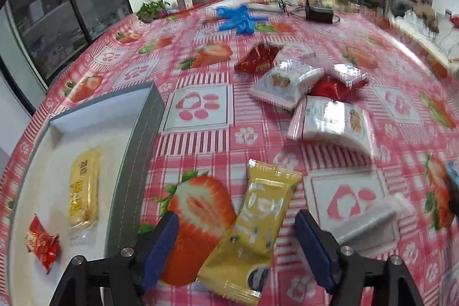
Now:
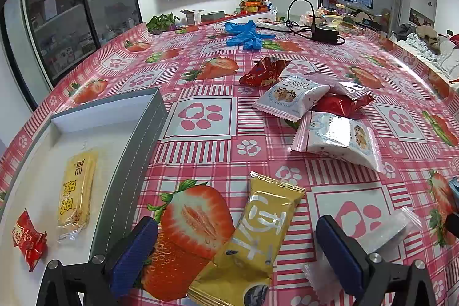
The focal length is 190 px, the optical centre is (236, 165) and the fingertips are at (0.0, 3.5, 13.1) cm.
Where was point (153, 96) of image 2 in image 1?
[149, 90]
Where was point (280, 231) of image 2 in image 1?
[279, 216]
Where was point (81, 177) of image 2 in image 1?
[86, 177]
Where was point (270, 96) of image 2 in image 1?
[265, 82]
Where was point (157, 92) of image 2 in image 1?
[153, 86]
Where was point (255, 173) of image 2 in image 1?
[253, 160]
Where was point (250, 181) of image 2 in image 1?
[248, 169]
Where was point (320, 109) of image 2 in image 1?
[315, 93]
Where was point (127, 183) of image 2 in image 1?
[132, 179]
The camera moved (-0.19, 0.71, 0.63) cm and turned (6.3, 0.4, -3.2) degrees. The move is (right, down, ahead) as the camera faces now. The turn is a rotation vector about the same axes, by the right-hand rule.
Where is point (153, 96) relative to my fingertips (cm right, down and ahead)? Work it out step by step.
In image 1: (149, 90)
Lens distortion: too large to triangulate
Depth by eye ≈ 15.4 cm
Right of the camera ≈ -7.7 cm
Down from the camera ≈ -6.3 cm
Offset = (right, down, depth) - fingertips = (-7.7, -6.3, 15.4) - (0.0, 3.5, 13.1) = (-7.7, -9.8, 2.3) cm
Between the fingers? no
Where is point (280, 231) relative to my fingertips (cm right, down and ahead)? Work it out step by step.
In image 1: (279, 216)
Lens distortion: too large to triangulate
Depth by eye ≈ 10.0 cm
Right of the camera ≈ 2.5 cm
Down from the camera ≈ 3.7 cm
Offset = (right, down, depth) - fingertips = (2.5, 3.7, 10.0) - (0.0, 3.5, 13.1) = (2.5, 0.2, -3.1) cm
Between the fingers? maybe
